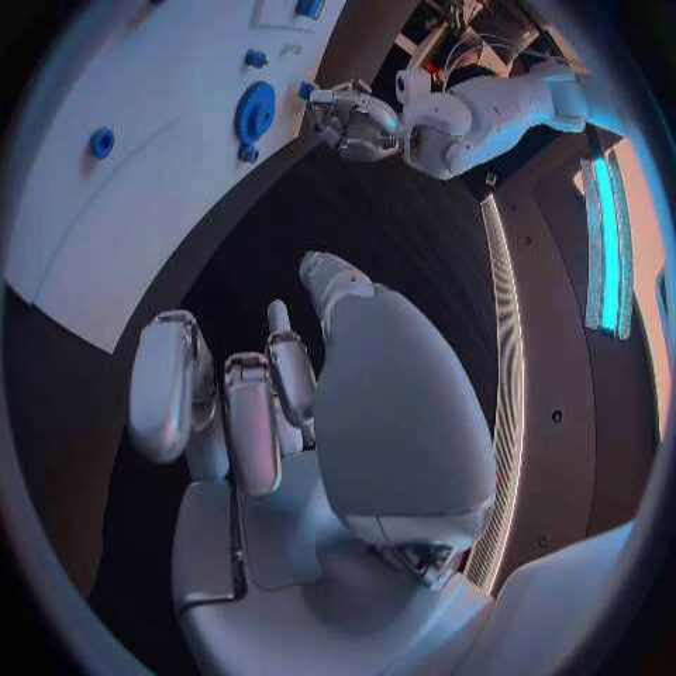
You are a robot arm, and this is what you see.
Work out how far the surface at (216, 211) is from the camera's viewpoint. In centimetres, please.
About 21.3cm.

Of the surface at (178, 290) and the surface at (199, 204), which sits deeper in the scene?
The surface at (178, 290) is the more distant one.

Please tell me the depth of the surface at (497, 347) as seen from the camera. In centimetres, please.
Estimated at 111.3cm.

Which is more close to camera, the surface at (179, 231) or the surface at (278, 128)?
The surface at (179, 231) is closer to the camera.

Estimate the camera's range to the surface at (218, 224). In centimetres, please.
23.9cm, roughly.

